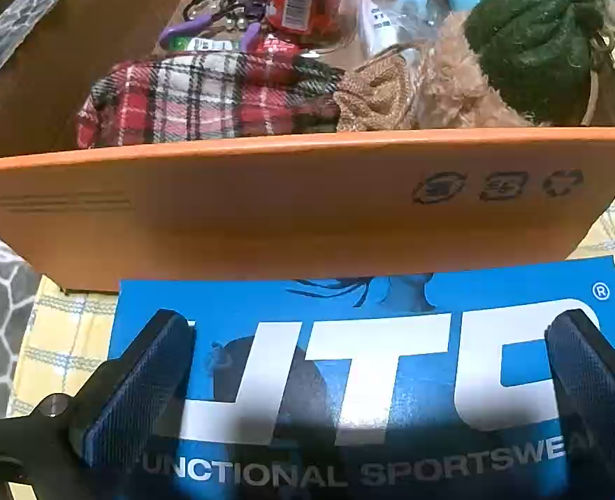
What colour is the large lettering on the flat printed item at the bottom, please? The large lettering is white.
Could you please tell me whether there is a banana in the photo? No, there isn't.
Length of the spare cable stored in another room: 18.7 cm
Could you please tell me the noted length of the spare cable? 18.7 cm
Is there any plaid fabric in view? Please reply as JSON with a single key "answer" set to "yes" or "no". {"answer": "yes"}
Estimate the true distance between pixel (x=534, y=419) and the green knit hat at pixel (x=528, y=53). Approx. 11.9 cm
